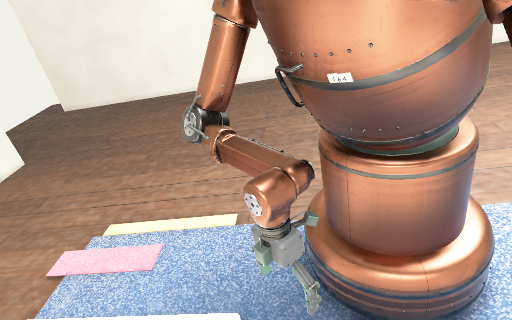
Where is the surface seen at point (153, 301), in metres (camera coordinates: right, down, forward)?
(-0.338, 0.467, 1.080)

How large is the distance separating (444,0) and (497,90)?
6.282 ft

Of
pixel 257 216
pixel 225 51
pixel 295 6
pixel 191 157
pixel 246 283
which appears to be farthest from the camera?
pixel 191 157

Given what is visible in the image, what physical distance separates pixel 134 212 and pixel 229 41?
109.4 cm

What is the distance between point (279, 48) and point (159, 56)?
269.3 cm

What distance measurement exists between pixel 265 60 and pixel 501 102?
181.0 centimetres

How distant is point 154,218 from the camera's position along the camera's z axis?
1.49 meters

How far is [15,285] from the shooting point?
1283 mm

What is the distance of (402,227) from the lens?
2.532ft

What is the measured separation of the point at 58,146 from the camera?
8.360 ft

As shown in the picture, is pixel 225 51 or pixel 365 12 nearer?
pixel 365 12

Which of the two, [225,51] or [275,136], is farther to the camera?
[275,136]

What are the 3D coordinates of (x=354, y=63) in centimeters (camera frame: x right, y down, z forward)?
(16.0, -15.6, 53.0)

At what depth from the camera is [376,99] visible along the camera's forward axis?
1.889 feet

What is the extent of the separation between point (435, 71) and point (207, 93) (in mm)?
495

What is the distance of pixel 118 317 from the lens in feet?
3.35

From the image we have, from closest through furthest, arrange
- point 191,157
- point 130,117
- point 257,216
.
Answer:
point 257,216 → point 191,157 → point 130,117

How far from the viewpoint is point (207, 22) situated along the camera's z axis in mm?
2841

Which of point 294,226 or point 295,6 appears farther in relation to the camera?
point 294,226

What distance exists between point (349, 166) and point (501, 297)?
1.891ft

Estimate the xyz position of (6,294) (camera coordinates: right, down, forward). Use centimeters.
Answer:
(-95.2, 51.3, 125.0)

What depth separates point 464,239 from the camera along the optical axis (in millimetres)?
825

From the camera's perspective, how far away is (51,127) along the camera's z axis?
3.02 meters
